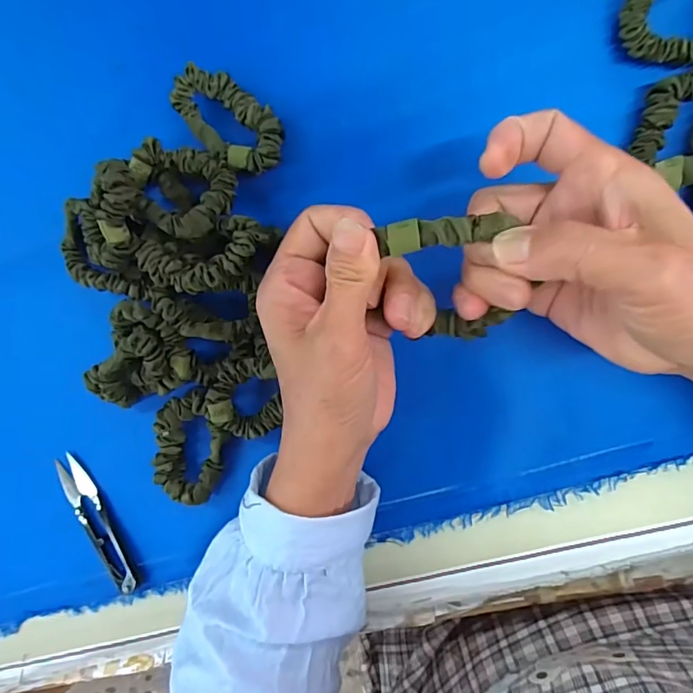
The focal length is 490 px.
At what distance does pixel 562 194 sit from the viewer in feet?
0.699

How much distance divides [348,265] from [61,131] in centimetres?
42.2

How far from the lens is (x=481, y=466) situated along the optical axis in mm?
303

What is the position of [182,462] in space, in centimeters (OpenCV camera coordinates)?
(-10.9, 7.6, 32.5)

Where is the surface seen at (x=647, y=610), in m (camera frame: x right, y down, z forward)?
(0.200, 0.176, 0.326)

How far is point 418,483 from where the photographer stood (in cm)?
30.9

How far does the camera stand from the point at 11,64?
434 millimetres

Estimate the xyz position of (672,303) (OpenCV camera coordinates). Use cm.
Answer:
(12.0, -1.6, 18.1)

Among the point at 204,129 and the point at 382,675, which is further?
the point at 382,675

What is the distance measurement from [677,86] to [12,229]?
53.0 cm

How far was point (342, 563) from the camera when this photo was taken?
271mm

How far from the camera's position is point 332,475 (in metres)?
0.241

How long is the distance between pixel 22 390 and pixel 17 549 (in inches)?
5.55

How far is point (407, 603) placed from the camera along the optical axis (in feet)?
1.008

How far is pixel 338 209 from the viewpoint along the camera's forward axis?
233mm

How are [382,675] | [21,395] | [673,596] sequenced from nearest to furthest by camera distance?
[673,596] < [382,675] < [21,395]

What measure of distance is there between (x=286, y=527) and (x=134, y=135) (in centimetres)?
46.3

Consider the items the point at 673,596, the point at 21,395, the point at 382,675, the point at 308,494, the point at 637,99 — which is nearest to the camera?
the point at 308,494

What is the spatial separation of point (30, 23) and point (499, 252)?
0.479 meters

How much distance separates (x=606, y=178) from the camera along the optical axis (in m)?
0.194

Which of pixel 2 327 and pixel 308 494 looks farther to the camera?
pixel 2 327

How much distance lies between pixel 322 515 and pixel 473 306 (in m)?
0.131

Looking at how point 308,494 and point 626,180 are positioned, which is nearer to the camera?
point 626,180
